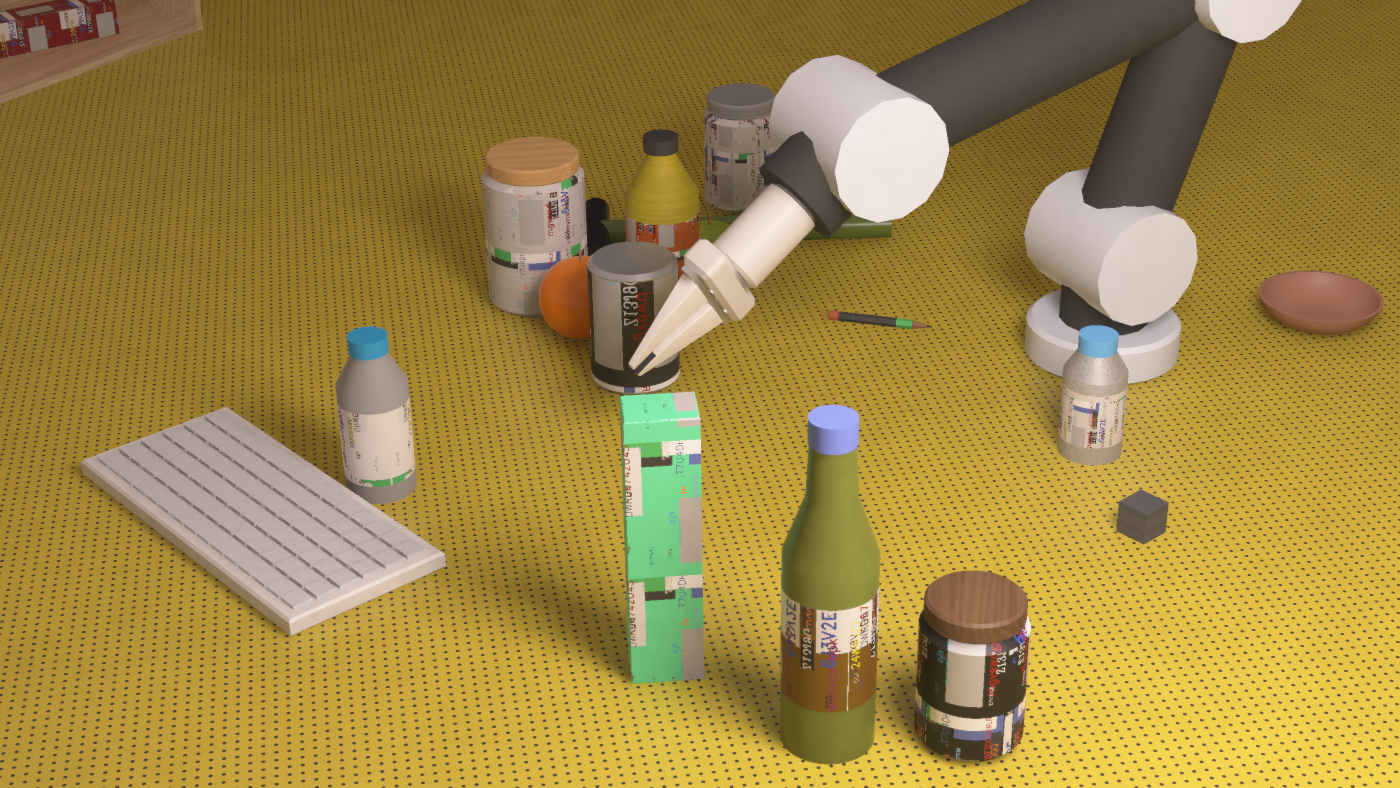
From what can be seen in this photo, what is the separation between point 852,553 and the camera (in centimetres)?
128.2

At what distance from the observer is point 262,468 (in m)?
1.65

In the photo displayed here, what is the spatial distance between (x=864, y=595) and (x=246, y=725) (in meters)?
0.41

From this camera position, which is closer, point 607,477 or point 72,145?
point 607,477

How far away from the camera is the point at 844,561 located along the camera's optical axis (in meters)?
1.28

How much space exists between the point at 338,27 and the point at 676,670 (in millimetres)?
1426

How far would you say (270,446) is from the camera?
1.68m

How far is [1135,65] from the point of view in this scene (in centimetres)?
172.8

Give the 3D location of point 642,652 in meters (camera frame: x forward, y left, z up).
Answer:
(1.412, 0.038, -0.169)

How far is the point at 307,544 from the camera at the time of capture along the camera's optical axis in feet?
5.09

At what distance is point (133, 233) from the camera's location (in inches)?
82.13

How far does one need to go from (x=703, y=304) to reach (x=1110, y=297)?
13.73 inches

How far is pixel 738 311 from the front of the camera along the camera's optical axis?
1.65m

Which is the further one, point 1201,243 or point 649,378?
point 1201,243

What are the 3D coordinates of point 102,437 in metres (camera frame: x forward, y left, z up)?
(1.728, 0.479, -0.035)

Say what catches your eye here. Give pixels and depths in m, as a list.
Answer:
- bowl [1320, 301]: 1.909 m
- block [1142, 516]: 1.560 m

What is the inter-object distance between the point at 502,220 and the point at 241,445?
327 millimetres

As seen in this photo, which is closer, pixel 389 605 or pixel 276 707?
pixel 276 707
